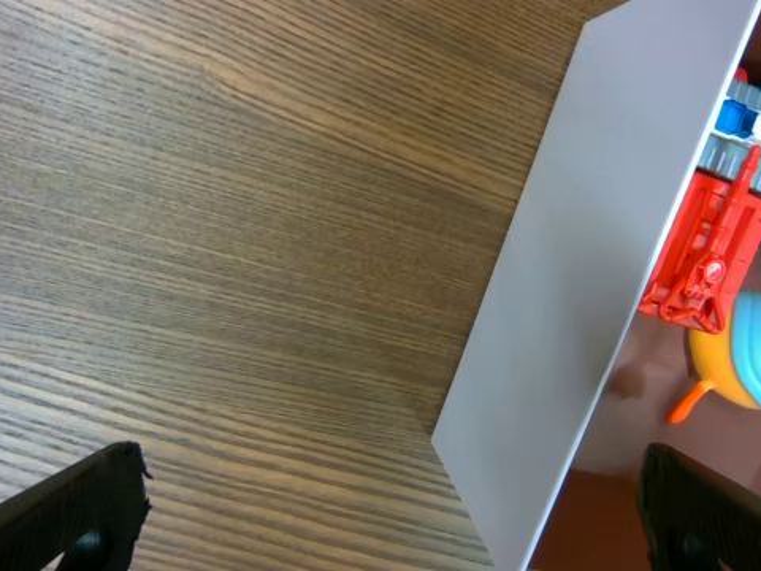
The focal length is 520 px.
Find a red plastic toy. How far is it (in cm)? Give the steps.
Pixel: (722, 219)
Edge pixels: (678, 323), (752, 148)
Apparent size = sqrt((752 - 678)^2 + (323 - 148)^2) = 190 px
Real size: about 5.7 cm
Distance = focal length * real size / apparent size = 520 * 5.7 / 190 = 15.6 cm
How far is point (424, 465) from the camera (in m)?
0.241
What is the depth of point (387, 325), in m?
0.222
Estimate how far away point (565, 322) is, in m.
0.160
